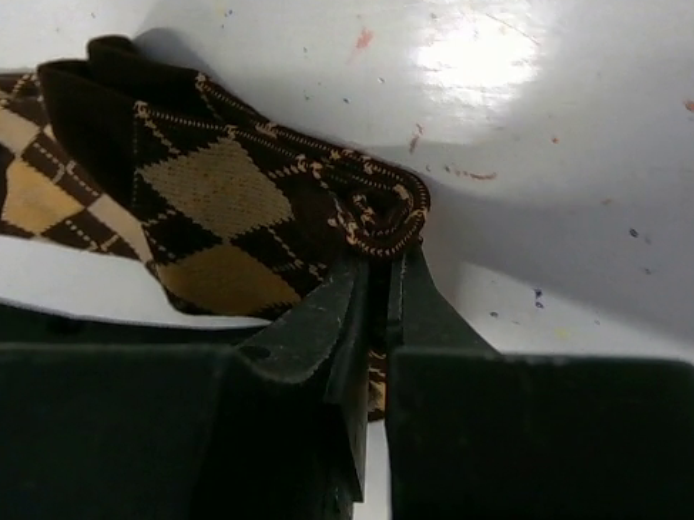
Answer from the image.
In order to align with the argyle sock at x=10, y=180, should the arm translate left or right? Left.
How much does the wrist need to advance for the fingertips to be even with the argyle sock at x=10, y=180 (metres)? Approximately 0.055 m.
